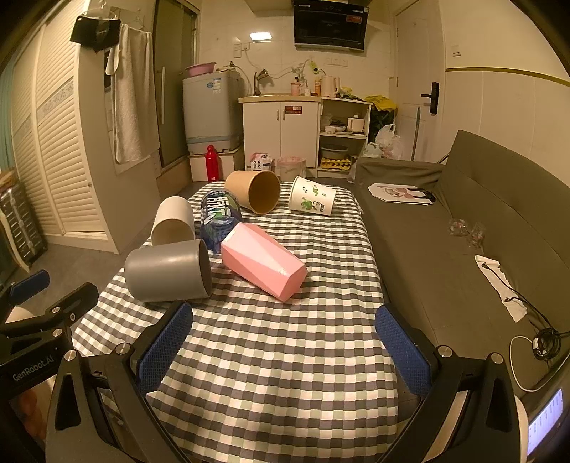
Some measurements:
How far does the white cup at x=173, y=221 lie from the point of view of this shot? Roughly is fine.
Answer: Approximately 287 mm
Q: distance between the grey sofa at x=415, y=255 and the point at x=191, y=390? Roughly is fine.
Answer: Approximately 722 mm
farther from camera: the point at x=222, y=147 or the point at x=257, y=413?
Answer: The point at x=222, y=147
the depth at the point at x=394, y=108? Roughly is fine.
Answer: Approximately 1698 mm
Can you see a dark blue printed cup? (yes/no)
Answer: Yes
